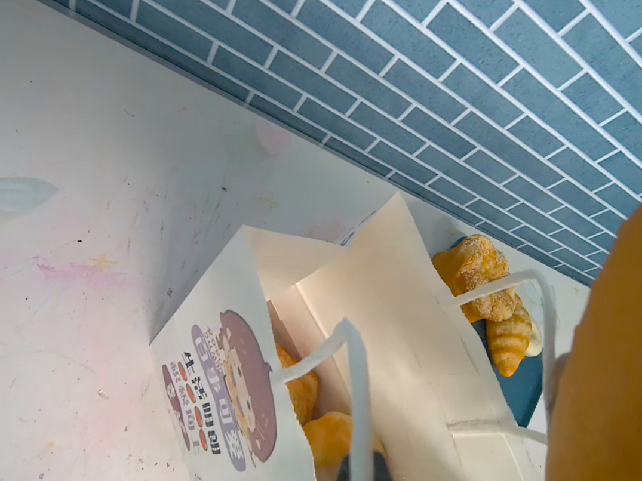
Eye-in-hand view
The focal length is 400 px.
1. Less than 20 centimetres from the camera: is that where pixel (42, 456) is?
no
